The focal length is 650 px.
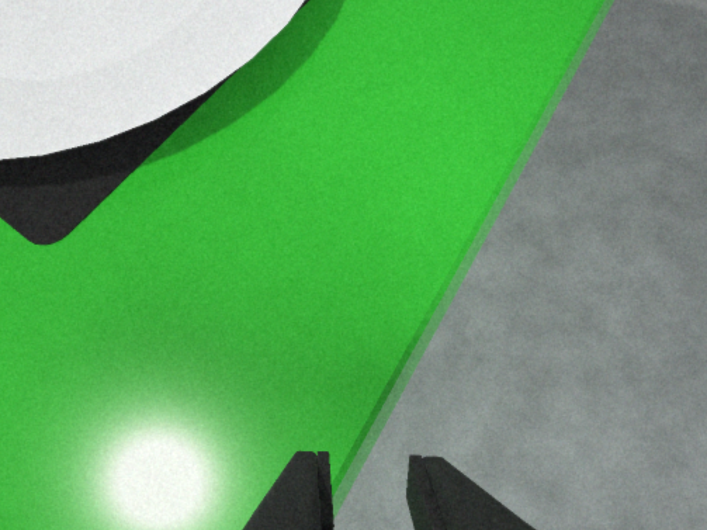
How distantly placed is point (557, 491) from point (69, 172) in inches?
27.36

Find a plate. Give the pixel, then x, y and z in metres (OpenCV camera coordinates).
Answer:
(38, 42), at (-0.148, -0.104, 0.295)

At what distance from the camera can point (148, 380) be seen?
21.5 centimetres

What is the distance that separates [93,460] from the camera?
20.2 centimetres

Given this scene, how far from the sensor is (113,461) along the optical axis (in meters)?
0.202

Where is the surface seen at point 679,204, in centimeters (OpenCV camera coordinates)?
(44.6, -8.2, 95.6)

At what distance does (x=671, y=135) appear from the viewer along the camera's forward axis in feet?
3.327

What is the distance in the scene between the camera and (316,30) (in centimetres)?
29.2

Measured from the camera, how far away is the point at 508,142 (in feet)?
0.834

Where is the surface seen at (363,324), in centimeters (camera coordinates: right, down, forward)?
(0.3, 2.0, 22.1)

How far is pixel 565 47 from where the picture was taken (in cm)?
27.6

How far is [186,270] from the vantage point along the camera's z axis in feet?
0.772
